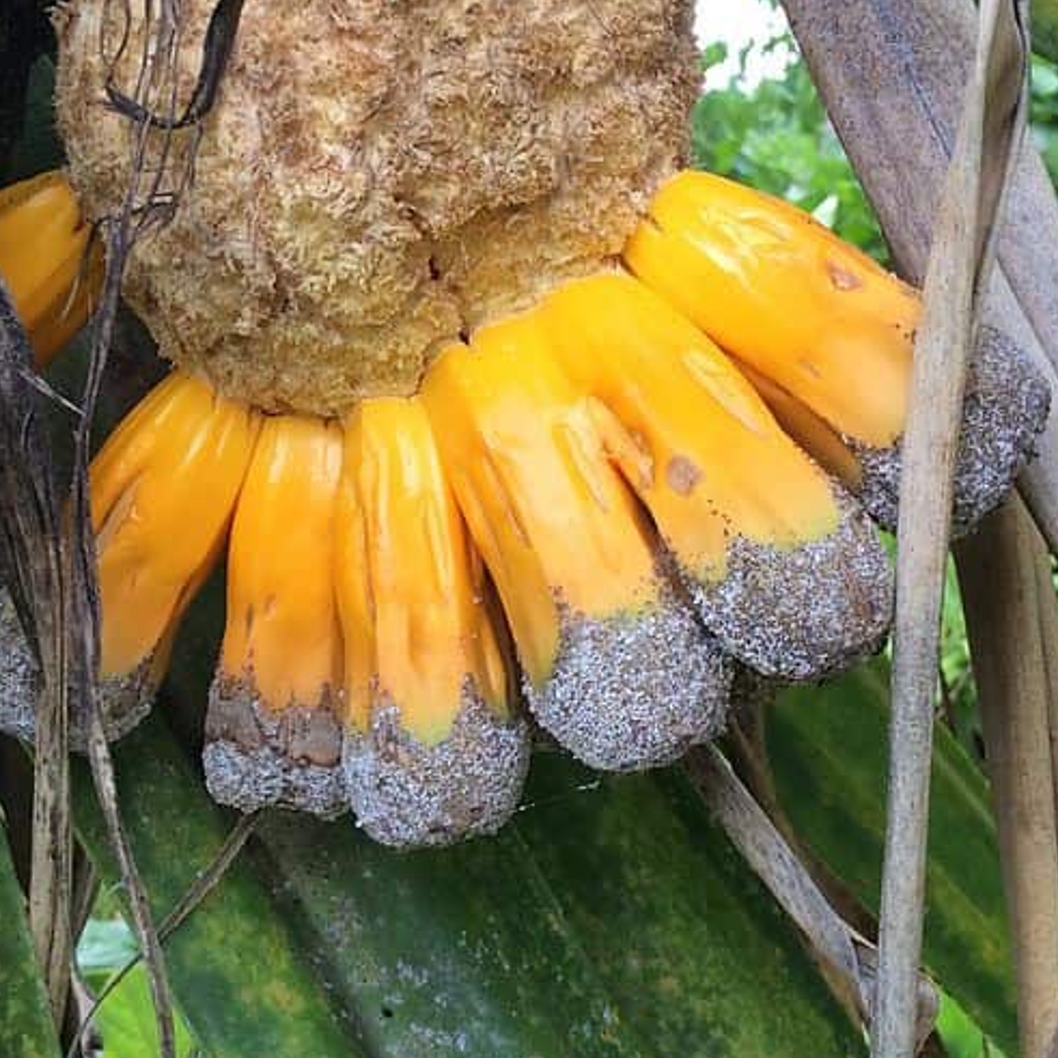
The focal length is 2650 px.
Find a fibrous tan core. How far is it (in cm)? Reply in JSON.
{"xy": [393, 89], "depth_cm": 37.3}
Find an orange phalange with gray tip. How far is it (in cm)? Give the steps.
Position in the image: (572, 557)
Endpoints: (470, 339), (664, 763)
Span in the image = sqrt((664 - 470)^2 + (763 - 339)^2) = 466 px
True span ≈ 6.5 cm
Distance from the camera = focal length * true span / span in the image = 2650 * 6.5 / 466 = 37.0 cm
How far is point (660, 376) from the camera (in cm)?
37.3
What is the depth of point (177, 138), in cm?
37.6
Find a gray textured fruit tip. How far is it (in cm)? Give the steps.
Position in the image: (981, 438)
Endpoints: (882, 526), (1041, 373)
Span in the image = sqrt((1041 - 882)^2 + (526 - 373)^2) = 221 px
True span ≈ 3.0 cm
Distance from the camera = focal length * true span / span in the image = 2650 * 3.0 / 221 = 36.0 cm
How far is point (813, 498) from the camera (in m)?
0.363
